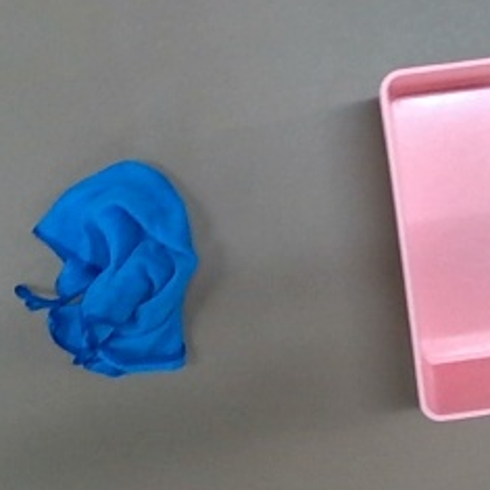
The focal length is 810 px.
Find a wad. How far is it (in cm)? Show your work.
Location: (117, 270)
Edge pixels: (94, 372), (120, 163)
Apparent size = √((120 - 94)² + (372 - 163)²) = 211 px
Physical size ≈ 16.7 cm
Distance = focal length × physical size / apparent size = 810 × 16.7 / 211 = 64.1 cm
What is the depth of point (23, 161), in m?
0.63
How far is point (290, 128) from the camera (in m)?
0.63
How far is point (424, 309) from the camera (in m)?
0.65
